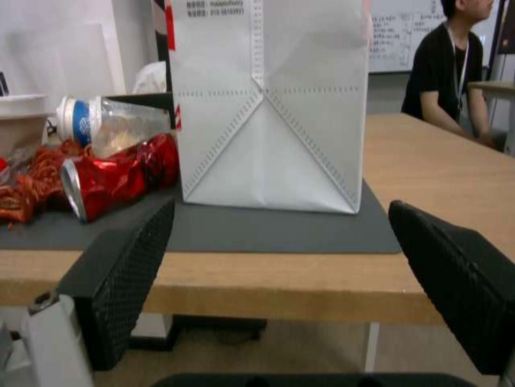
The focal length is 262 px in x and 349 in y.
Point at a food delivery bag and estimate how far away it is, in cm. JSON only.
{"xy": [268, 108], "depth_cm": 26.1}
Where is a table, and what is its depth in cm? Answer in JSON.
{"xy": [440, 161], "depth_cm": 37.6}
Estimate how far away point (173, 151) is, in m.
0.349
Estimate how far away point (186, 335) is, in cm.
117.1
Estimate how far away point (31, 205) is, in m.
0.286
